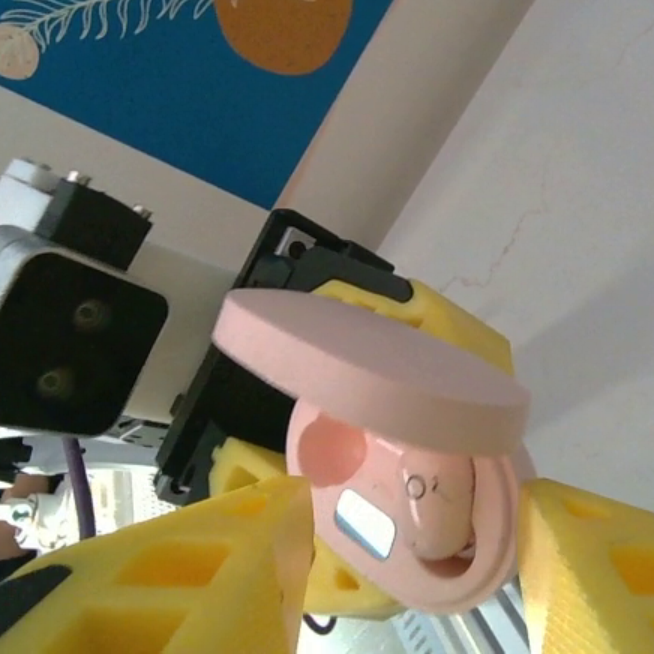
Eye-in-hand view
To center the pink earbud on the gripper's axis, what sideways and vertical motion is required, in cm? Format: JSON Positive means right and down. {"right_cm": 0.4, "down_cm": 0.0}
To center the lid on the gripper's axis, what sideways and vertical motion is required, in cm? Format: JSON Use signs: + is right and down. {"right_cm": -1.0, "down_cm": -2.9}
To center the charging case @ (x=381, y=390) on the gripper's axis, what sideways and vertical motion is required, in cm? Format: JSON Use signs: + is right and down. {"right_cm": -0.5, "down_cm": -2.7}
